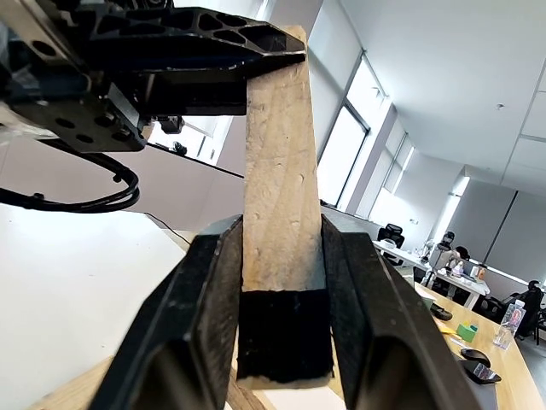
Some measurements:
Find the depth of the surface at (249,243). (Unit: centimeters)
Roughly 8.9 cm.

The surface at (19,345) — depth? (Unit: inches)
Close to 13.0 in.

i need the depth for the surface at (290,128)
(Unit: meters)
Depth: 0.106 m.

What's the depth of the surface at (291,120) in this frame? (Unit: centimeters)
10.7 cm or so.

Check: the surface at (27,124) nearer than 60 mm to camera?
no

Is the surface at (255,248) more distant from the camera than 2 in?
yes

